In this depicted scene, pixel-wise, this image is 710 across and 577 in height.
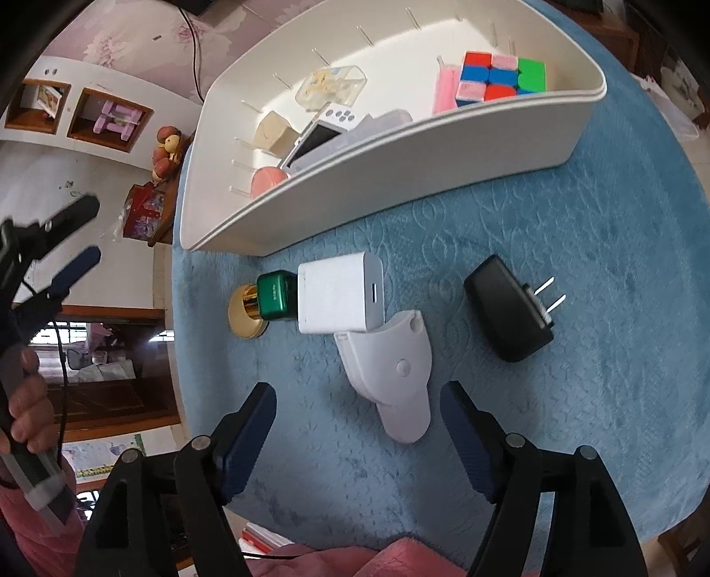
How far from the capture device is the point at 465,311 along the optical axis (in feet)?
0.501

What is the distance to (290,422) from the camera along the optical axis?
0.215 metres

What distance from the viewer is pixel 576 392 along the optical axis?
11.7 cm

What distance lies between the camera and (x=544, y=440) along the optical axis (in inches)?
4.87

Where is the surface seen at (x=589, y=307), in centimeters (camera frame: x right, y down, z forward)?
(13.1, -0.4, 11.5)

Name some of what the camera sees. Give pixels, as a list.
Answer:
- mat (599, 275)

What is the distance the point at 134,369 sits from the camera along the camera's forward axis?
161.0cm

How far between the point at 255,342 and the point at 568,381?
0.244 metres

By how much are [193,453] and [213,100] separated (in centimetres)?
34.8

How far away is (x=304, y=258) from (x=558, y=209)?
0.611 ft

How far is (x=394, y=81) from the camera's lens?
6.92 inches

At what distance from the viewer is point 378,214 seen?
181 mm

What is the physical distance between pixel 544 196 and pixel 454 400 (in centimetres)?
13.3

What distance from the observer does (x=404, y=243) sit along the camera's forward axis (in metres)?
0.172

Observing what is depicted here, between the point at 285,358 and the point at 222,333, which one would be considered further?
the point at 222,333

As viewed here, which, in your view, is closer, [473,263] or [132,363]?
[473,263]

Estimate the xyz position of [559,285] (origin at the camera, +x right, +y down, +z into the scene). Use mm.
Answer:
(113, -16, 125)

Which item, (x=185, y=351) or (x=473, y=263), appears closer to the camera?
(x=473, y=263)
